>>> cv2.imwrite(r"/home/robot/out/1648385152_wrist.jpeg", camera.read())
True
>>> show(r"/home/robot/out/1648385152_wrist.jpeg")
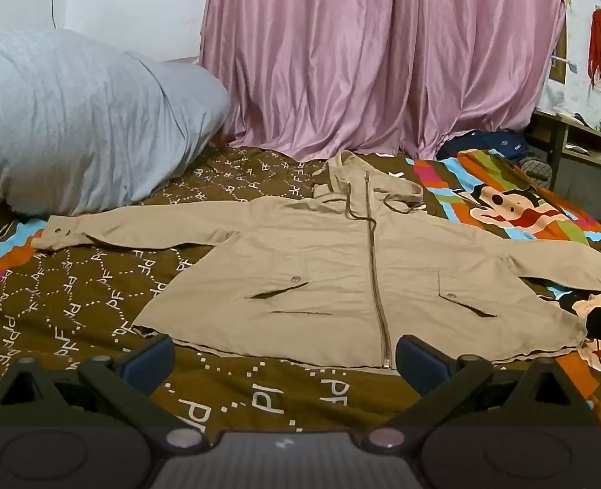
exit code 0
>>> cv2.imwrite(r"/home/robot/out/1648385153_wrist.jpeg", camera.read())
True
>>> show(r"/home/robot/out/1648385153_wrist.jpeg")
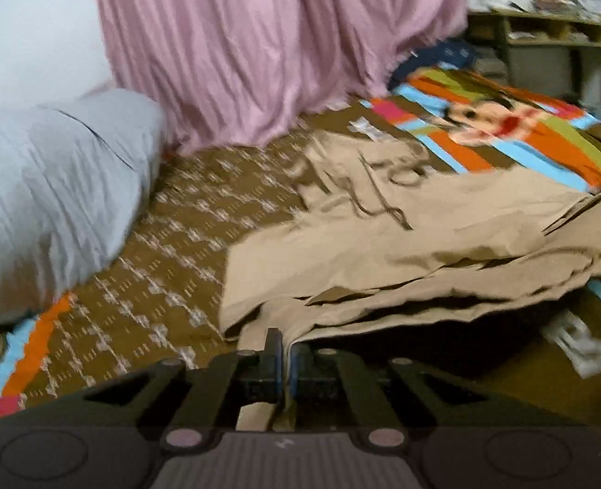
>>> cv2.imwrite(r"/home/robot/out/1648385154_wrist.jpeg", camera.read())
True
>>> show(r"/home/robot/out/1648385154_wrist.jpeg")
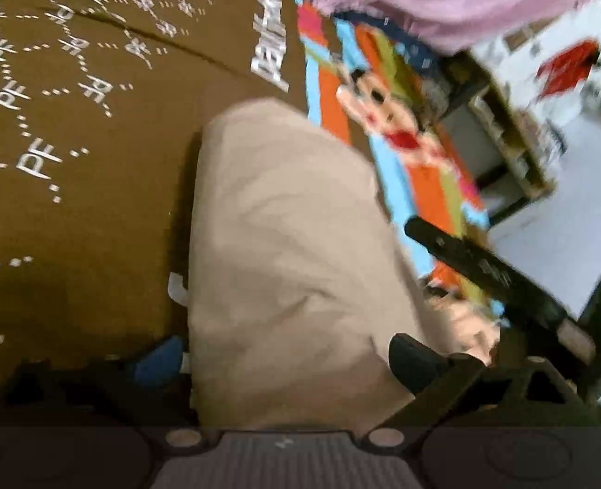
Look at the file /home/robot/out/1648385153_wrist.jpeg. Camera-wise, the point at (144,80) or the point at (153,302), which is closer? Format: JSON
{"value": "point at (153,302)"}
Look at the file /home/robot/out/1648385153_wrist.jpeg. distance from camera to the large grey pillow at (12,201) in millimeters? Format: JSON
{"value_mm": 474}
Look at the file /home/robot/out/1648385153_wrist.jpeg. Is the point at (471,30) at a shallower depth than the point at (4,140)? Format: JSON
{"value": false}
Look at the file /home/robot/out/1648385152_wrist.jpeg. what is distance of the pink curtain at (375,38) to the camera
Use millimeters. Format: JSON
{"value_mm": 1189}
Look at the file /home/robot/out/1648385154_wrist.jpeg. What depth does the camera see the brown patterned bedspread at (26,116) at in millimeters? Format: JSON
{"value_mm": 174}
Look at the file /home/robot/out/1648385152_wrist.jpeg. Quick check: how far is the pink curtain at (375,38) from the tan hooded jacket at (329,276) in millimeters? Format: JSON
{"value_mm": 1126}
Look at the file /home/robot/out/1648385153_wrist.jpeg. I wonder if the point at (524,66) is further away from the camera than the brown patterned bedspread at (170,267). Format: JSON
{"value": true}
